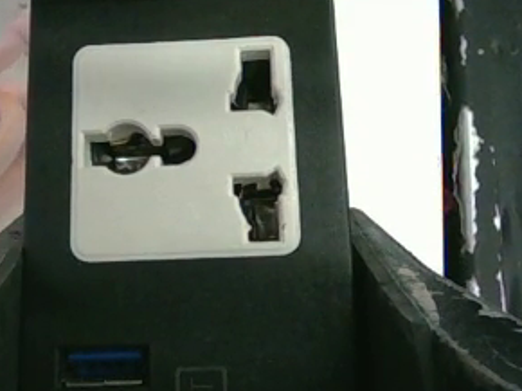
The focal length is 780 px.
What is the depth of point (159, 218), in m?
0.115
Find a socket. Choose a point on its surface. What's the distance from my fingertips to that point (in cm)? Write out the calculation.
Where the fingertips would meet: at (197, 224), depth ≈ 14.9 cm
Socket: at (182, 191), depth ≈ 11.5 cm
Forward = object depth - fingertip depth = 11.5 - 14.9 = -3.4 cm
Right of the fingertips ≈ -0.2 cm
Down from the fingertips ≈ -0.9 cm
Total distance = sqrt(forward^2 + right^2 + down^2) = sqrt((-3.4)^2 + (-0.2)^2 + (-0.9)^2) = 3.5 cm
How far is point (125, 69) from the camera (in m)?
0.120
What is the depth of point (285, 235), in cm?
11.3
